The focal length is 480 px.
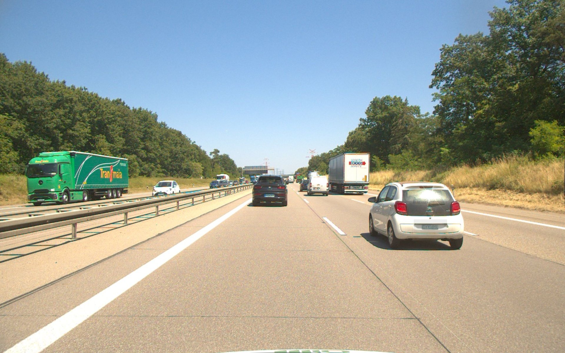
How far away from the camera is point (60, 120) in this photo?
79.2 metres

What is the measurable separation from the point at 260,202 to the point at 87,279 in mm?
18207

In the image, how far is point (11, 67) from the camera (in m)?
76.2

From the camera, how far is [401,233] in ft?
32.4

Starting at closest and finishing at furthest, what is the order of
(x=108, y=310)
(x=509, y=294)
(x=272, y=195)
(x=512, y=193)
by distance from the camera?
(x=108, y=310), (x=509, y=294), (x=272, y=195), (x=512, y=193)

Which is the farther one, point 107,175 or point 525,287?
point 107,175

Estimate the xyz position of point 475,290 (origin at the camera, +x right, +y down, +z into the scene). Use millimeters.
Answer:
(2641, 1556, 6653)

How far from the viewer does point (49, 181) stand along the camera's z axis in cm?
3758

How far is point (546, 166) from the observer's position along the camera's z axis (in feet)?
98.4

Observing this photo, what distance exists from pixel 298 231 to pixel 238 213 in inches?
287

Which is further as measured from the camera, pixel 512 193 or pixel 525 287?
pixel 512 193

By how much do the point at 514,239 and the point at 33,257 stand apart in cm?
1134

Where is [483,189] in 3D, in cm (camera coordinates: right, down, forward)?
(1440, 109, 3478)

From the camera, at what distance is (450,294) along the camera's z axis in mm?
6410

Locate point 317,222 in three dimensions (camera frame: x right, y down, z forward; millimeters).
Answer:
(1103, 1651, 16978)

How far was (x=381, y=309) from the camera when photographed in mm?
5654

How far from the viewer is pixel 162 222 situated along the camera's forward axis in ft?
54.8

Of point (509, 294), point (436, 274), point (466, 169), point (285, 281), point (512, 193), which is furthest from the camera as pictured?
point (466, 169)

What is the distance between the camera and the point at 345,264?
8.58m

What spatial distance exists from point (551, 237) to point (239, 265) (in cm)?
929

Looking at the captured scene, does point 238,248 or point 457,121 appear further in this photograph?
point 457,121

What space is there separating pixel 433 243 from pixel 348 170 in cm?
3696

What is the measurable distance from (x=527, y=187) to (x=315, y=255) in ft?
80.6
